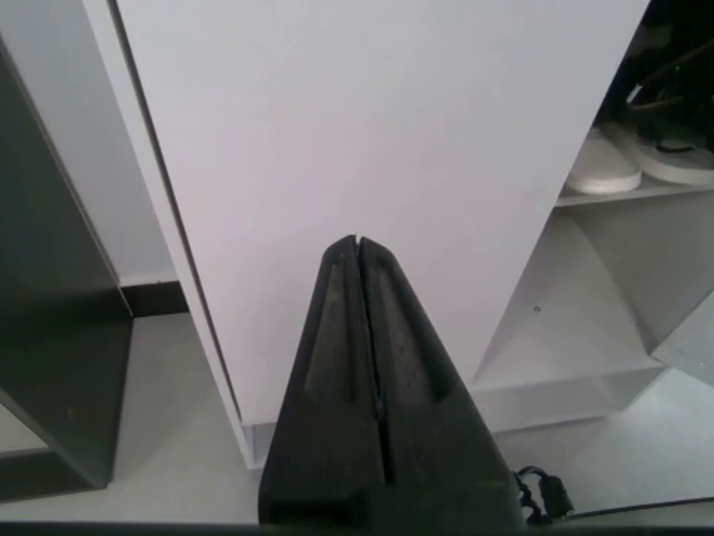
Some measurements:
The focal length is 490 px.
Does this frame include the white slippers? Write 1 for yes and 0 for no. 1
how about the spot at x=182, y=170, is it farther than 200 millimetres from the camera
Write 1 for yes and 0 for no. 1
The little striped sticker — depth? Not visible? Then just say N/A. N/A
